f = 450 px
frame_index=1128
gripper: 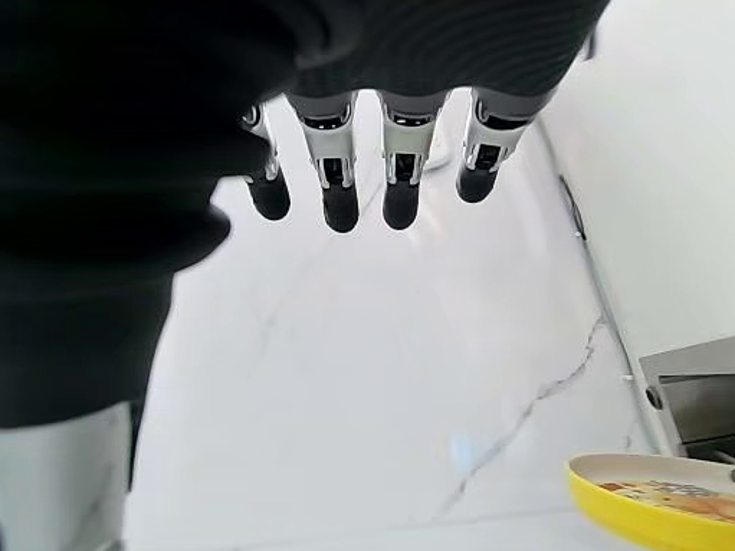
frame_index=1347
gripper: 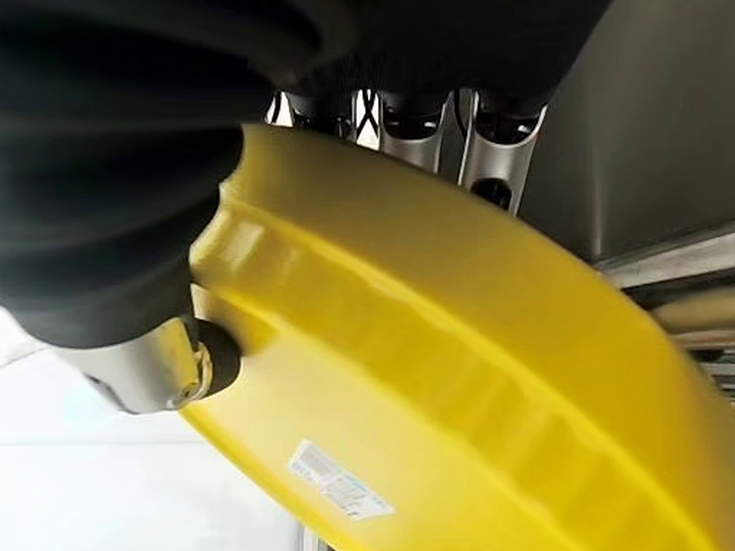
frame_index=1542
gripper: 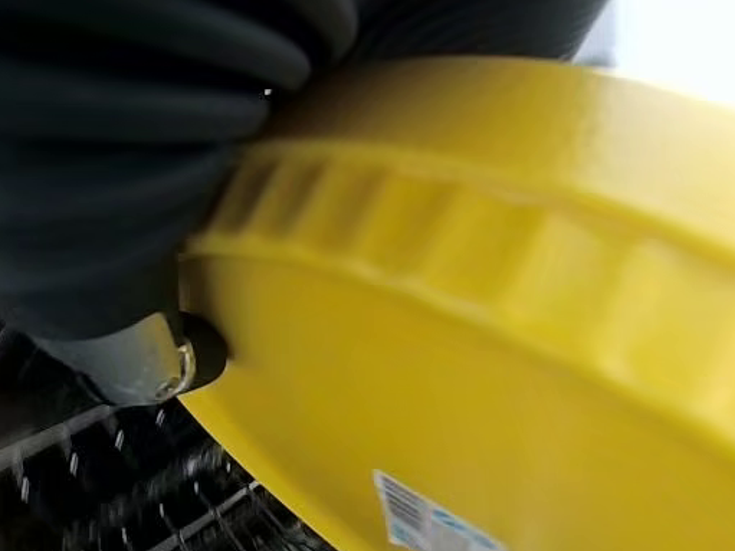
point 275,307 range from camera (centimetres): 9.2
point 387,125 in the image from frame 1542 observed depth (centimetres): 6.7
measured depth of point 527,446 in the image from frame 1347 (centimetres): 7.8
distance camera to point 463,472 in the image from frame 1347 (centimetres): 8.3
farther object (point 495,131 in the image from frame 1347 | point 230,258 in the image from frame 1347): point 495,131 in the image from frame 1347
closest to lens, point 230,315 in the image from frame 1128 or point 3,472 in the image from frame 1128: point 3,472 in the image from frame 1128
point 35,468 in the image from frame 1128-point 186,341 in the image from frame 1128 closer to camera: point 35,468 in the image from frame 1128
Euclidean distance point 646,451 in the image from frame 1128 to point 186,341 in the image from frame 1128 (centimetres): 79.4
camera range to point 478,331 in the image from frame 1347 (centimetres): 7.8
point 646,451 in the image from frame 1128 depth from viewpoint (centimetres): 59.0
